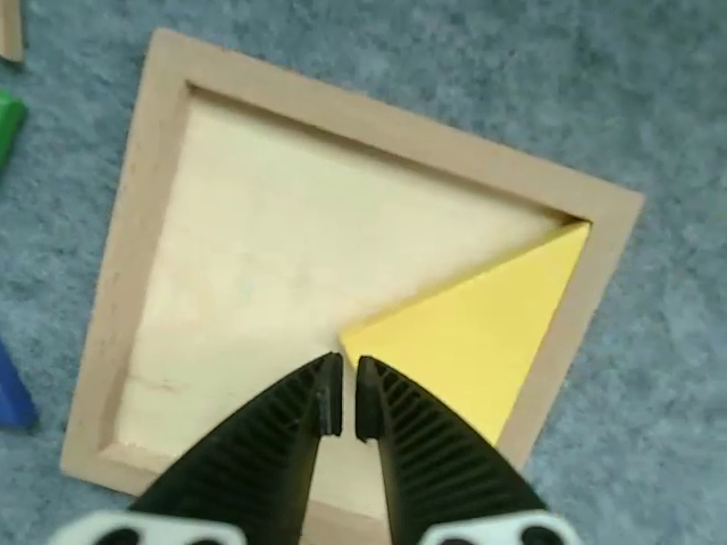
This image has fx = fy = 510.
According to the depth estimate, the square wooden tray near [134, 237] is 130 millimetres from the camera.
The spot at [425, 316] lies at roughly 130 millimetres from the camera.
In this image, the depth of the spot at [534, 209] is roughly 127 millimetres.
